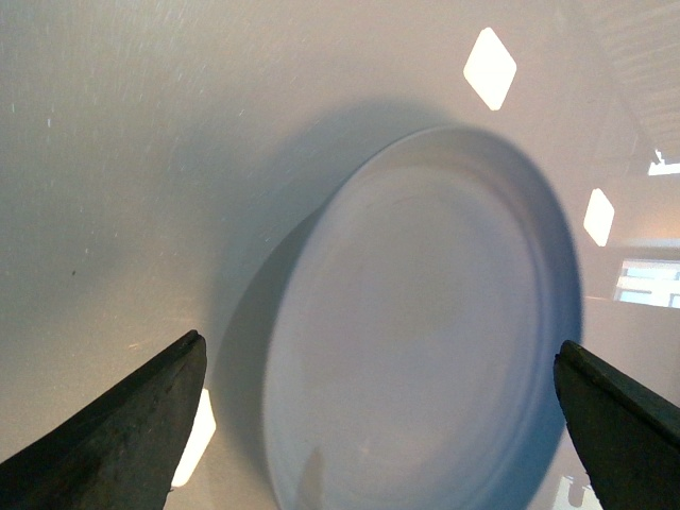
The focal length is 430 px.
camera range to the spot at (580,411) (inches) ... 3.6
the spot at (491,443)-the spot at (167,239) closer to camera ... spot at (167,239)
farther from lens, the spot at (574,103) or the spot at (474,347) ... spot at (574,103)
